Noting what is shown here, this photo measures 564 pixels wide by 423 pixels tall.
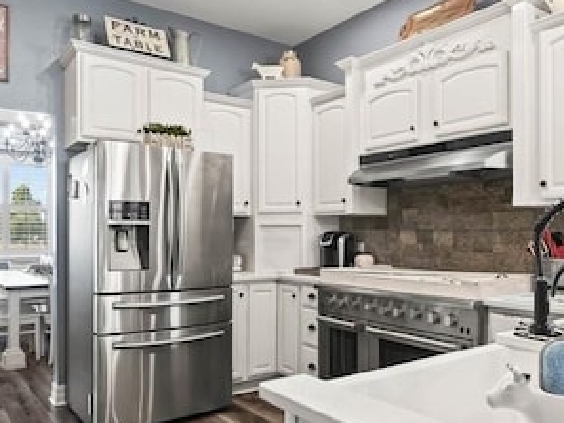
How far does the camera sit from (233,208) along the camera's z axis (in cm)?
400

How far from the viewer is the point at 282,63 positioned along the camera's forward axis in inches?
178

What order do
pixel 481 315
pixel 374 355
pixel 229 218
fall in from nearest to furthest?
pixel 481 315
pixel 374 355
pixel 229 218

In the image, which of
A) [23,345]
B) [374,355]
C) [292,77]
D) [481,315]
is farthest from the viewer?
[23,345]

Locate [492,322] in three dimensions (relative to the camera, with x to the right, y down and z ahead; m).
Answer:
(1.03, 0.55, 2.50)

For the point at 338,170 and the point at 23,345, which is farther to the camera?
the point at 23,345

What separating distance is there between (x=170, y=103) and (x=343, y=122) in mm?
1307

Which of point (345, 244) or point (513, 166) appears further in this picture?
point (345, 244)

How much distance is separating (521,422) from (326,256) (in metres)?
3.16

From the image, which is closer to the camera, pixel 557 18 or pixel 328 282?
pixel 557 18

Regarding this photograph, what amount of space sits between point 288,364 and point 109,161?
1.99 meters

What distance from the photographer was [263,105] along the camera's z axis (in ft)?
14.2

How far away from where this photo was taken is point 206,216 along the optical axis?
11.7 feet

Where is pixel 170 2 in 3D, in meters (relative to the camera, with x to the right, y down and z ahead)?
(-0.87, -1.63, 4.21)

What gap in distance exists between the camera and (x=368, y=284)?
3.19m

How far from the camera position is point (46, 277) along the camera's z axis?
5.23 metres

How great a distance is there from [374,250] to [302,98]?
1383mm

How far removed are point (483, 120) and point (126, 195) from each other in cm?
218

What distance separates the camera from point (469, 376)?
4.18ft

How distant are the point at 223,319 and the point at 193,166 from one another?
1073 millimetres

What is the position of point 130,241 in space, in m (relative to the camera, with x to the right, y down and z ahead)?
(-0.94, 0.19, 3.27)

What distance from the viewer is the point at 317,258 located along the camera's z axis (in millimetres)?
4312

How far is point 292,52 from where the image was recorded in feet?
15.4
